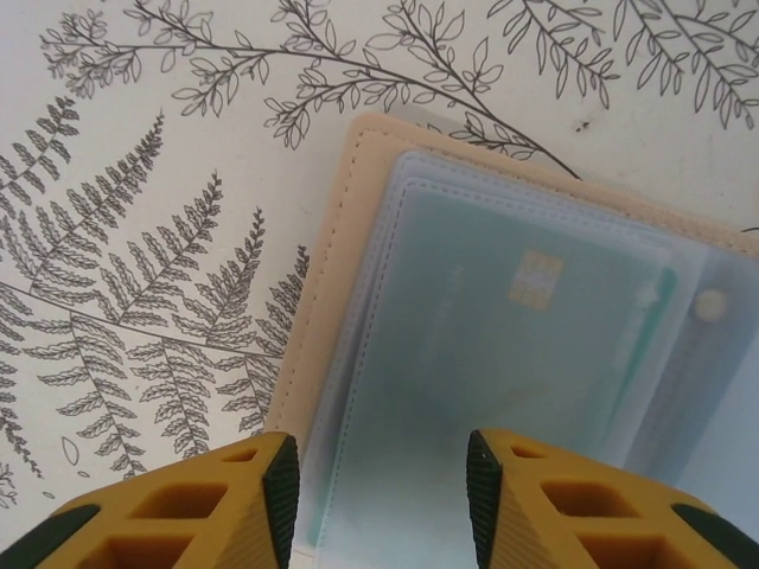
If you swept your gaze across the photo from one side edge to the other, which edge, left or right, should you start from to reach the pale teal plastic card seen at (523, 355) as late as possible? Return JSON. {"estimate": "left"}
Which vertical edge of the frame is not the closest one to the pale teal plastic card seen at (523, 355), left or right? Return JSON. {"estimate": "left"}
